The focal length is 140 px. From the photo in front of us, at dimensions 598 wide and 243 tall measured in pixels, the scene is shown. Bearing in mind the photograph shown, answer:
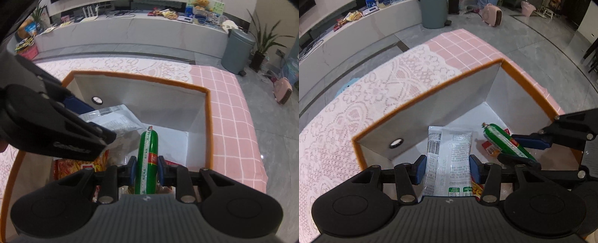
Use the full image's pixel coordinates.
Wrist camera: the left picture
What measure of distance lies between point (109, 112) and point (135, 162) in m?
0.09

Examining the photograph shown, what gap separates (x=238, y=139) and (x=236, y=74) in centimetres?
110.6

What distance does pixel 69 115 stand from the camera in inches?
3.71

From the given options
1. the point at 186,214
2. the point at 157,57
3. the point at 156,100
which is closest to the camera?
the point at 186,214

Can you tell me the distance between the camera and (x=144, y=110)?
0.769 ft

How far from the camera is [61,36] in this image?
1.18m

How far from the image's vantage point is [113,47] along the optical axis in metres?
1.23

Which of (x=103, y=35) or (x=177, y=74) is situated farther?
(x=103, y=35)

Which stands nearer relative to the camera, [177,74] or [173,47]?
[177,74]

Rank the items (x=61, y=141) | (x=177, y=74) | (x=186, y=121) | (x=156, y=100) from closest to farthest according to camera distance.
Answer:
(x=61, y=141)
(x=156, y=100)
(x=186, y=121)
(x=177, y=74)

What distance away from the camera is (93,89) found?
0.21 metres

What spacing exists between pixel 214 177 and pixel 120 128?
0.423ft

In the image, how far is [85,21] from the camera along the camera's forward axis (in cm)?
104.9

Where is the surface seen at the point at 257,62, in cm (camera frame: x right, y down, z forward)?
(112.9, -65.9, 100.1)

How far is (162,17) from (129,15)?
33.2cm

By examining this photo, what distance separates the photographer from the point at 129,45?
48.87 inches

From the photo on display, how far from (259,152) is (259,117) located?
0.77 m

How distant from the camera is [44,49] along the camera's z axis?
1.34 meters

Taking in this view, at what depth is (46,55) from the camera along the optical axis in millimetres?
1297

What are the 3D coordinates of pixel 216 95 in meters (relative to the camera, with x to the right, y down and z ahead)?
(0.166, -0.076, 0.305)

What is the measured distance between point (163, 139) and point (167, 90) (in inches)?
3.54

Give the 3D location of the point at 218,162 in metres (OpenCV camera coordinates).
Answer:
(0.124, 0.063, 0.217)

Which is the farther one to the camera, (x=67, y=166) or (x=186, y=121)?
(x=186, y=121)
